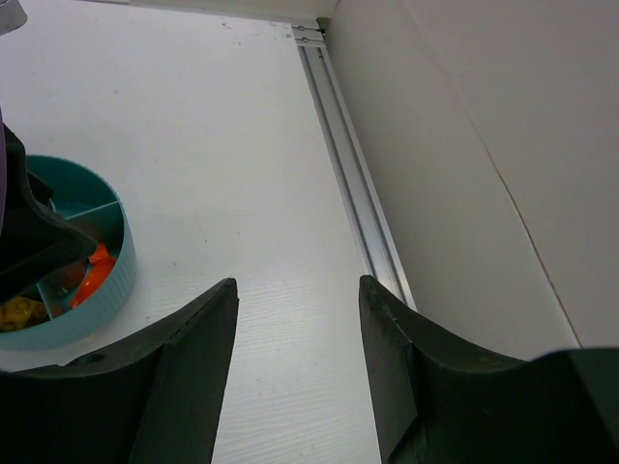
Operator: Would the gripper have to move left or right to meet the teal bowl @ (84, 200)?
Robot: Left.
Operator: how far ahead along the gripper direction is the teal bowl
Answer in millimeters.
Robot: Roughly 176 mm.
